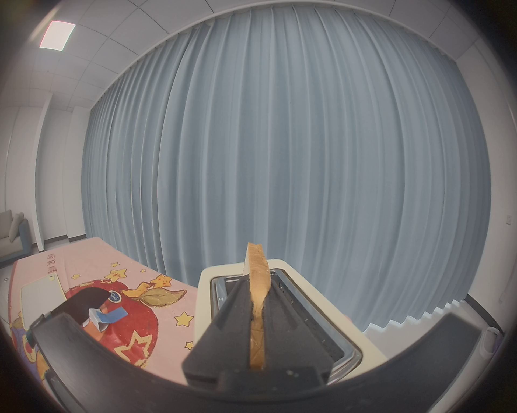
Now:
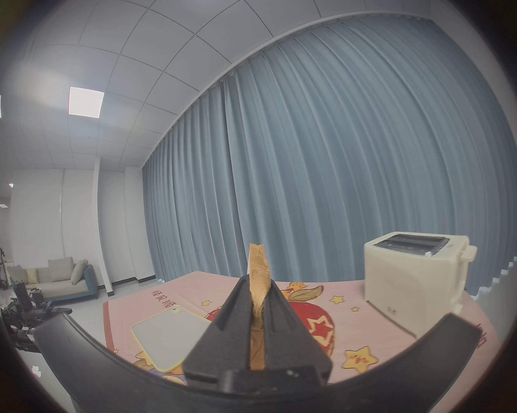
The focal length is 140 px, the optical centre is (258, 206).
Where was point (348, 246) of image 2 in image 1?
[264, 241]
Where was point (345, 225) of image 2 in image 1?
[265, 216]
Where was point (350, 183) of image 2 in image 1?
[283, 170]
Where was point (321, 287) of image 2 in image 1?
[183, 292]
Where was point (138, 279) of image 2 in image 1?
[69, 238]
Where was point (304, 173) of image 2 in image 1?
[235, 145]
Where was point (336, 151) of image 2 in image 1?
[279, 129]
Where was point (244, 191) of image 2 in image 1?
[169, 153]
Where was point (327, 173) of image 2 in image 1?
[261, 152]
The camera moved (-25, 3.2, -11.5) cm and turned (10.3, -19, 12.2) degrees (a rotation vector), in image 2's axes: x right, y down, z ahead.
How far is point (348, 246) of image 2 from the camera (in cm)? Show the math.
Same point in image 1: (264, 241)
Lens distortion: too large to triangulate
Depth by eye ≈ 78.5 cm
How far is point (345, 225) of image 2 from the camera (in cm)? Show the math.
Same point in image 1: (265, 216)
Lens distortion: too large to triangulate
Depth by eye ≈ 79.8 cm
